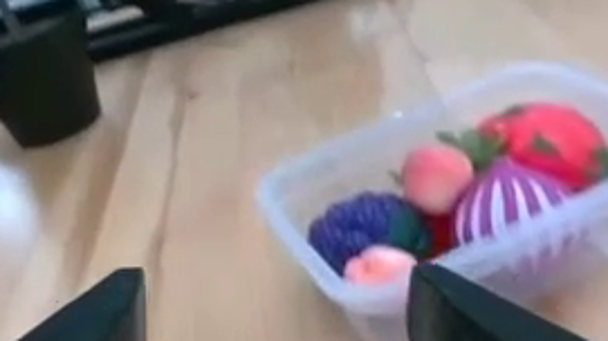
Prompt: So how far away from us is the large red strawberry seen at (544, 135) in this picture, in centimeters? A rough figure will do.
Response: 33 centimeters

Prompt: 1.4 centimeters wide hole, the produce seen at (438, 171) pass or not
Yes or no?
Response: No

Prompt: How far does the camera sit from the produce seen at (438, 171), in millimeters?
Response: 311 millimeters

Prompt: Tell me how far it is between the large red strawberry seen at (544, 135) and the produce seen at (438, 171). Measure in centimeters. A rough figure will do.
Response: 6 centimeters

